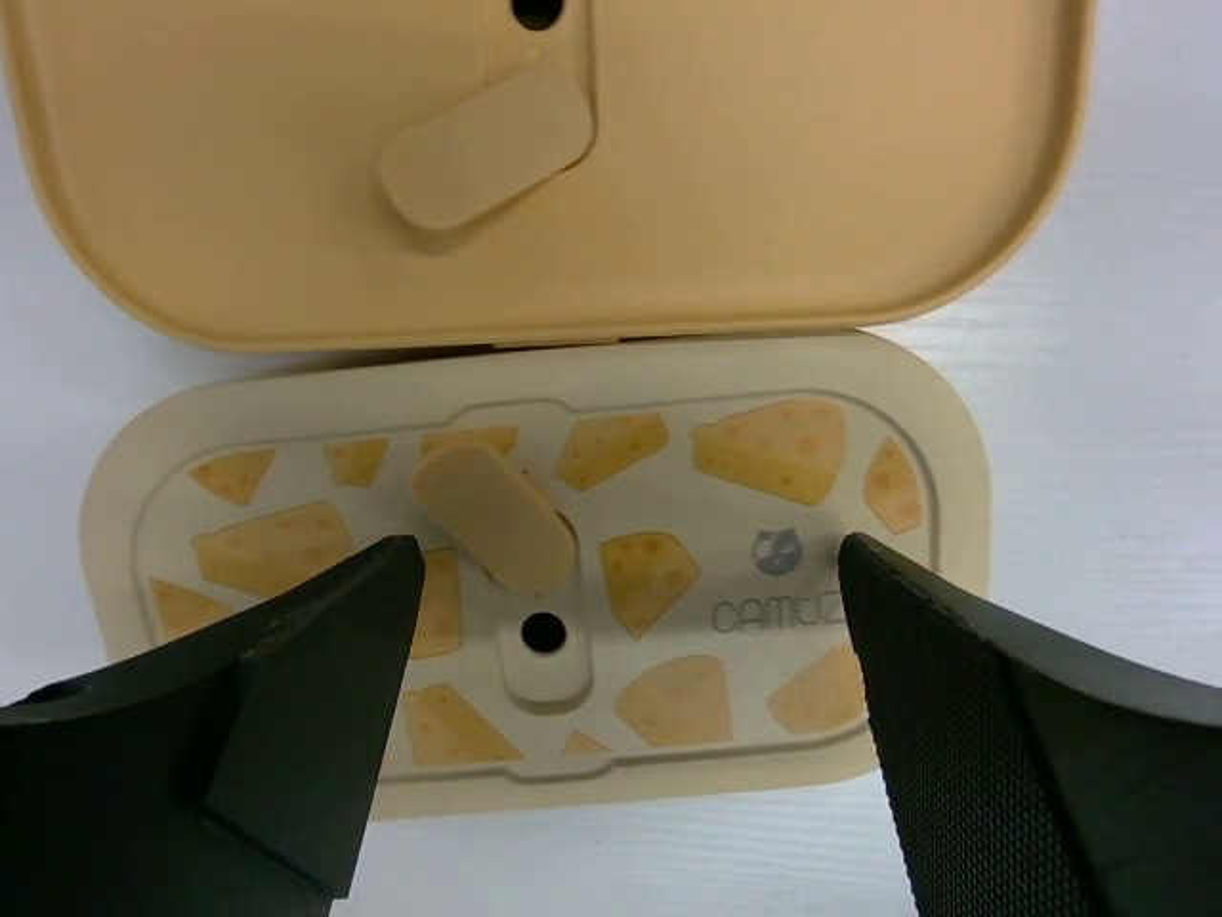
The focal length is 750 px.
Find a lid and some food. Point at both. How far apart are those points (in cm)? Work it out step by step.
Lid: at (766, 163), depth ≈ 13.4 cm
Food: at (783, 449), depth ≈ 14.6 cm
Difference in the image plane ≈ 5.2 cm
Depth difference = 14.6 - 13.4 = 1.2 cm
Straight-line distance = √(difference in the image plane² + depth difference²) = √(5.2² + 1.2²) = 5.3 cm
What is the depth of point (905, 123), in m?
0.132
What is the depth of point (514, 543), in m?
0.148
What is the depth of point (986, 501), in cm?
14.9
